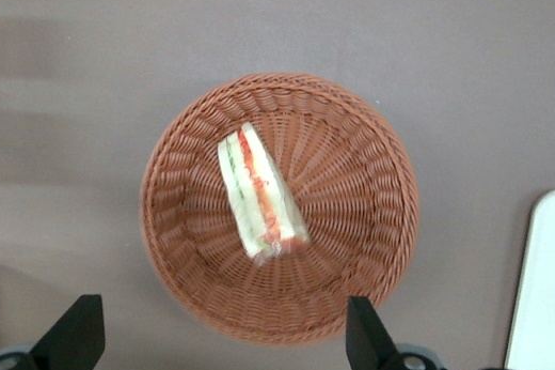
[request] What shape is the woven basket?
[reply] Round, like a shallow bowl
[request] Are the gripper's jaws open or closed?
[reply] Wide open
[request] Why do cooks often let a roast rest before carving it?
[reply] Resting helps the meat hold on to its juices when it is cut.
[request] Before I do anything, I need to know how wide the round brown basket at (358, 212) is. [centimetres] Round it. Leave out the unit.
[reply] 29
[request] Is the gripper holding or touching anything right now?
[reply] No, the gripper isn't holding or touching anything.
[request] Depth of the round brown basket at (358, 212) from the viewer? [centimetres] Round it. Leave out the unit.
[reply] 48
